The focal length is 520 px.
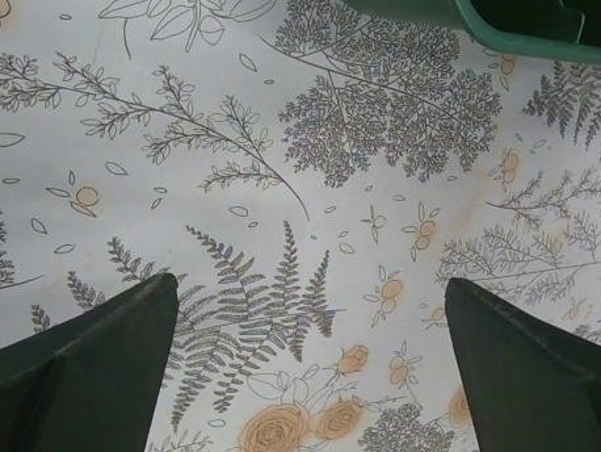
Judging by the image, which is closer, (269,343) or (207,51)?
(207,51)

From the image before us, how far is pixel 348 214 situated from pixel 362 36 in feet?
0.258

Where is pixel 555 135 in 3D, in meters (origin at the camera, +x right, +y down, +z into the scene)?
(0.143, -0.050, 0.283)

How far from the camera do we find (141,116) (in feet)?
0.605

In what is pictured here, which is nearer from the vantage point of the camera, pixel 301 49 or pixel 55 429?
pixel 55 429

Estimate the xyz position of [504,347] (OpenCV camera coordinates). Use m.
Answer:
(0.042, 0.025, 0.104)

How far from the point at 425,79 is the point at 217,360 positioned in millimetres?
159

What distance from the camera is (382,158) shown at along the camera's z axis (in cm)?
23.7

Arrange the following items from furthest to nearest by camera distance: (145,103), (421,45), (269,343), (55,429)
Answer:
(269,343) > (421,45) > (145,103) > (55,429)

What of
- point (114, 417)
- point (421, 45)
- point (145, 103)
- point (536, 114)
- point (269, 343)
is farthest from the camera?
point (536, 114)

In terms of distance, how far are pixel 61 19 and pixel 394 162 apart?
147 mm

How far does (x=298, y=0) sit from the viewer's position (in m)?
0.194

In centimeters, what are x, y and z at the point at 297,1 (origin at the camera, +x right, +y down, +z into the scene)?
(-0.1, -8.4, 19.4)

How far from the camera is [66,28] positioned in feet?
0.541

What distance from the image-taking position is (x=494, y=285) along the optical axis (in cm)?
30.7

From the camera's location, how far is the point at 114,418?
10.7 cm

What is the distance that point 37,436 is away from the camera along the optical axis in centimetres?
7.8

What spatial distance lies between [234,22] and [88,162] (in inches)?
2.83

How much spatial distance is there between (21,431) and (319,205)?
0.169 m

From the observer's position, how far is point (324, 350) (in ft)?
0.867

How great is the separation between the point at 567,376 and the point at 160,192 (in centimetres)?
15.6

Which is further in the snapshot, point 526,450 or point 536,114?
point 536,114

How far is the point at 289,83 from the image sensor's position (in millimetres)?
204
